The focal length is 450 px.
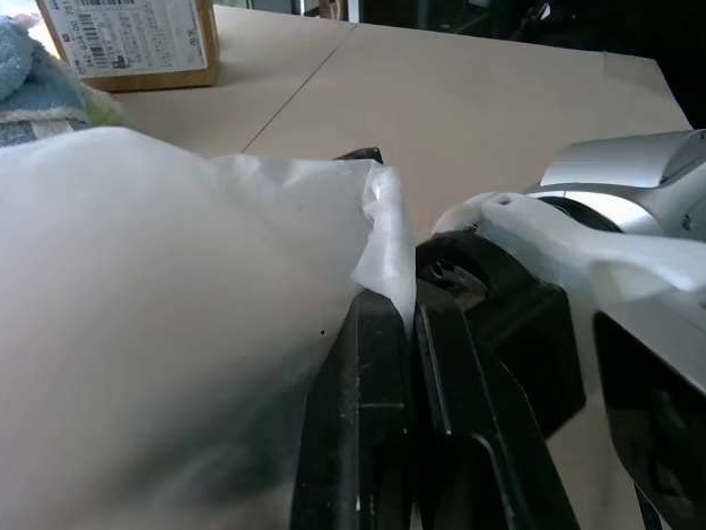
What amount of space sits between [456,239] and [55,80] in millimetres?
291

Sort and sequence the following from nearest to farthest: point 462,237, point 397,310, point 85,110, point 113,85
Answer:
point 397,310 → point 462,237 → point 85,110 → point 113,85

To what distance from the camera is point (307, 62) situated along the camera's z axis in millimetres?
482

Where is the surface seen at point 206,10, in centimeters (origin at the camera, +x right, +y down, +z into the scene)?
(-12.9, -22.4, 38.7)

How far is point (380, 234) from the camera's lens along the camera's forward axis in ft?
0.35

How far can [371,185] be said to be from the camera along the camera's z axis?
11.8 cm

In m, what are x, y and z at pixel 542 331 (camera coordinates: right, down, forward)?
(0.044, 0.015, 0.102)

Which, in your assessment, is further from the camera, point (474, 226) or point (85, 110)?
point (85, 110)

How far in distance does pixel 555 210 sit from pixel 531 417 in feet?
0.25

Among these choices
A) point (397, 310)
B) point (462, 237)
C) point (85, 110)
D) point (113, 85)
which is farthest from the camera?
point (113, 85)

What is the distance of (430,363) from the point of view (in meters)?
0.07

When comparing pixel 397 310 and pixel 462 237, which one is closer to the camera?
pixel 397 310

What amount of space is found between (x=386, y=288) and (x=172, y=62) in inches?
16.02

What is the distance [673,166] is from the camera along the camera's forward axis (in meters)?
0.14

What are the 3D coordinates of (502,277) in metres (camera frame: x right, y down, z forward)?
(0.036, 0.003, 0.108)

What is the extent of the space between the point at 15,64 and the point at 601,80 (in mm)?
514

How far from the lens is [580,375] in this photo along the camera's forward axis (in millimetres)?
114

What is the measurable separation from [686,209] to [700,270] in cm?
6.4

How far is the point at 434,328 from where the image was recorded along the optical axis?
73 mm

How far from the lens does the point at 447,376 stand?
0.06 metres

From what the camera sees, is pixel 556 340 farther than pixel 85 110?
No

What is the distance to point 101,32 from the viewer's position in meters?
0.37

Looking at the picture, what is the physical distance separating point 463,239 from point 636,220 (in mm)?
56
